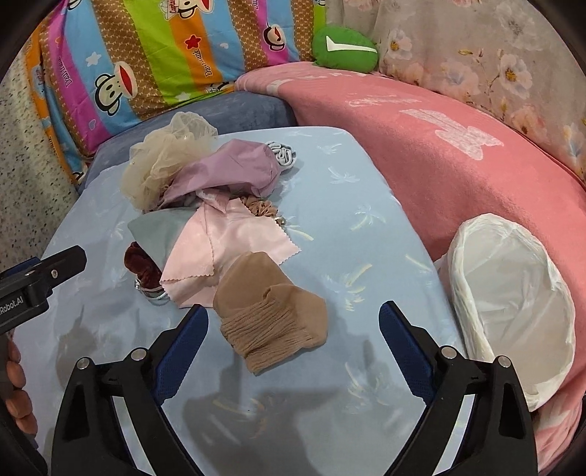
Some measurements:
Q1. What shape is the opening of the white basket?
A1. The opening is roughly oval, with rounded edges.

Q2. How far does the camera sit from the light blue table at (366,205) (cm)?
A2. 26 centimeters

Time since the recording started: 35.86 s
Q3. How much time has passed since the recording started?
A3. 35.86 s

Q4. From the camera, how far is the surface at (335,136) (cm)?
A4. 40 centimeters

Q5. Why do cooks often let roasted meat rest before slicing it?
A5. Resting helps the meat keep more of its juices when it is cut.

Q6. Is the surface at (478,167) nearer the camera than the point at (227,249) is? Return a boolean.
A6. false

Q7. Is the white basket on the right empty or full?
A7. The white basket looks empty.

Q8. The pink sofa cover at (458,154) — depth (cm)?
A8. 28 centimeters

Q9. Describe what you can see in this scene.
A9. A pile of crumpled fabric items in tan, pink, mauve and other colours sits on a surface with a light blue patterned cover. Black gripper fingers reach in from the bottom, and a white basket stands to the right. Behind are a pink cover, floral fabric and a colourful cloth with cartoon monkey faces.

